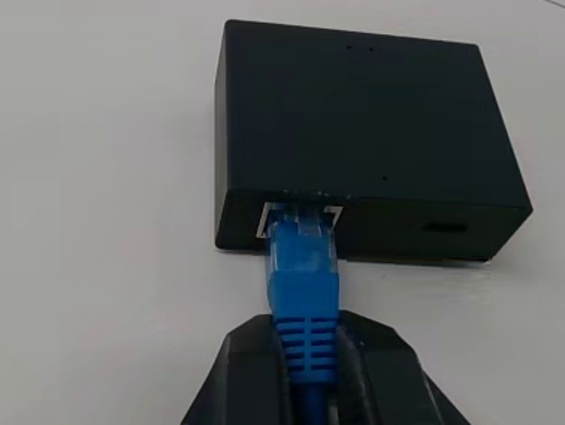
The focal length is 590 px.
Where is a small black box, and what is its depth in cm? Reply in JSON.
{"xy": [360, 132], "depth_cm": 10.3}
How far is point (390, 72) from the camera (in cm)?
11.2
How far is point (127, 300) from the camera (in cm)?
10.4
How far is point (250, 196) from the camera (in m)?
0.10
